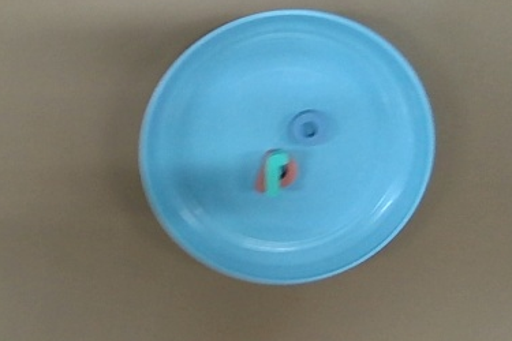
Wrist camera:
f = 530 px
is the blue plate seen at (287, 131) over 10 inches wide no
